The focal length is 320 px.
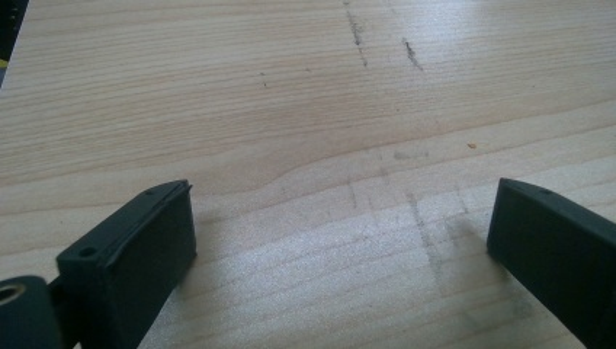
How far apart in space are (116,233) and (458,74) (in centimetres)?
13.2

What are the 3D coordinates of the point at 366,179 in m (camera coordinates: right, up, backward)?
(0.020, -0.002, -0.109)

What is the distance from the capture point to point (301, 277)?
0.094m

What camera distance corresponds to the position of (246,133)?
11.8 centimetres

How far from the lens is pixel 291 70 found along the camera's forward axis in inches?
5.19

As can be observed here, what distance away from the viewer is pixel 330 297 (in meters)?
0.091

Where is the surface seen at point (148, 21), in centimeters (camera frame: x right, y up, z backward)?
(-7.5, 7.2, -14.6)

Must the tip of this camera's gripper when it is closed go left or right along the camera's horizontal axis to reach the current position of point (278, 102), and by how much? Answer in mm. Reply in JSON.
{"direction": "left", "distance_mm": 22}

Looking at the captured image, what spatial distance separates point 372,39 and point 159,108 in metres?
0.095

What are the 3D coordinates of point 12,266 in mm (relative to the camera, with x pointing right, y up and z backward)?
(-91, -28, -96)

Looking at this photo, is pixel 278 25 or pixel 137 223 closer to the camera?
pixel 137 223

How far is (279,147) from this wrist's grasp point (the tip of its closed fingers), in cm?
2.6

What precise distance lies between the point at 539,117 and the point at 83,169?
0.559 feet

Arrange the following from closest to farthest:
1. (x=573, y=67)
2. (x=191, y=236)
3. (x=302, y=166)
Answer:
1. (x=191, y=236)
2. (x=302, y=166)
3. (x=573, y=67)

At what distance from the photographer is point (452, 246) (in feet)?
0.321

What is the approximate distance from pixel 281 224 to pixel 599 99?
134 millimetres

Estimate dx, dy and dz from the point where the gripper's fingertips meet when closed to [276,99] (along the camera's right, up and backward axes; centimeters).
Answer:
(-2.2, 3.7, -1.1)

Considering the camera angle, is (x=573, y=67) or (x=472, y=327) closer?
(x=472, y=327)

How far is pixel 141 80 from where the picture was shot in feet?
0.426

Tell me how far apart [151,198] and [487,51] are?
0.469 feet

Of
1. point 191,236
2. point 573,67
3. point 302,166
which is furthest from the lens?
point 573,67

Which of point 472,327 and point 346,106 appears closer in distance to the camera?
point 472,327

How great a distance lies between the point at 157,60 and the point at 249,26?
4.3 centimetres

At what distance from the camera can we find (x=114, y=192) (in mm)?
107

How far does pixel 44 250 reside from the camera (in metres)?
0.098

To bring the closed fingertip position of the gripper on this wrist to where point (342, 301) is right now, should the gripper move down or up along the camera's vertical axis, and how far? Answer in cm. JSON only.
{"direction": "down", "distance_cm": 2.9}

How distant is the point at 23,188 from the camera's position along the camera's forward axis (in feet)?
0.354
